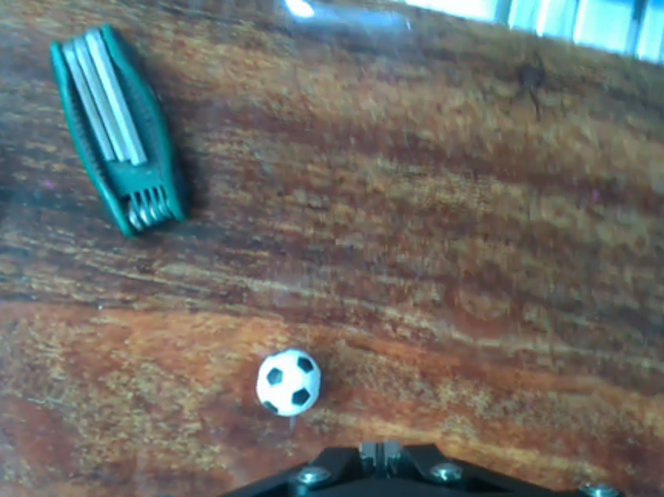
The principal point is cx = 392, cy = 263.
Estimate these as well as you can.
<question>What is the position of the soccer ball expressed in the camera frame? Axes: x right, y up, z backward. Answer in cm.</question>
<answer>[-5.4, -6.3, -36.7]</answer>
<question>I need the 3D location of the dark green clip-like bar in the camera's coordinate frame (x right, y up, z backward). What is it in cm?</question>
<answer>[-14.6, 7.1, -37.4]</answer>
